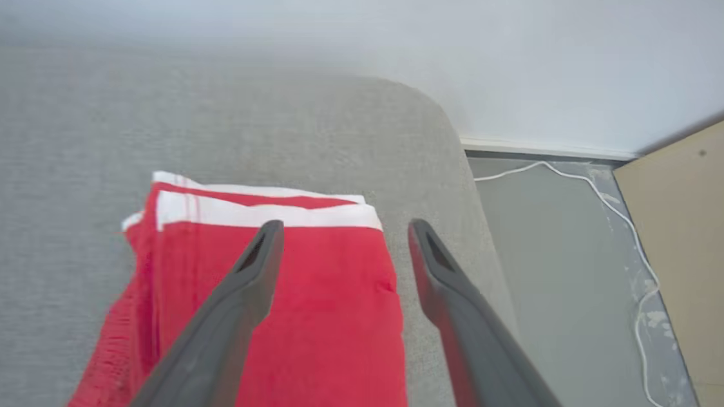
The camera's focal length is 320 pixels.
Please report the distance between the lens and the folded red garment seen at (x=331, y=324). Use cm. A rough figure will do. 18
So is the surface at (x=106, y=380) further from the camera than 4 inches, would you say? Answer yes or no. yes
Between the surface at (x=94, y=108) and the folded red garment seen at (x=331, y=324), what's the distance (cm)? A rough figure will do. 22
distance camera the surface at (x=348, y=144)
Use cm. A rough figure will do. 28
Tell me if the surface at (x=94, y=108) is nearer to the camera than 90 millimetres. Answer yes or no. no
